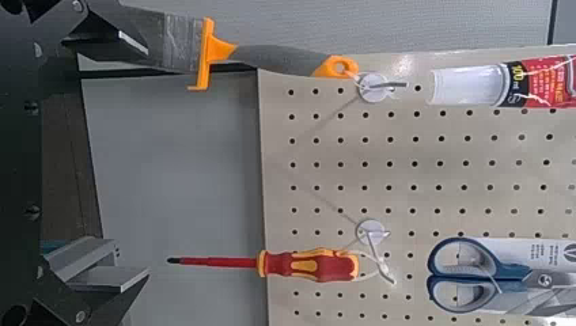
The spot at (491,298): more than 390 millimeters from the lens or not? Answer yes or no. no
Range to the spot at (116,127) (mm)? I'd say 408 millimeters.
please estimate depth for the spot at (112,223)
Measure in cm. 43.8 centimeters.
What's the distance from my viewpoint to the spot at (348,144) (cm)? Around 35.1 centimeters.
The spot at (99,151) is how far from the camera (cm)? Depth: 41.8 centimeters.
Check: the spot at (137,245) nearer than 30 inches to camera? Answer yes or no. yes
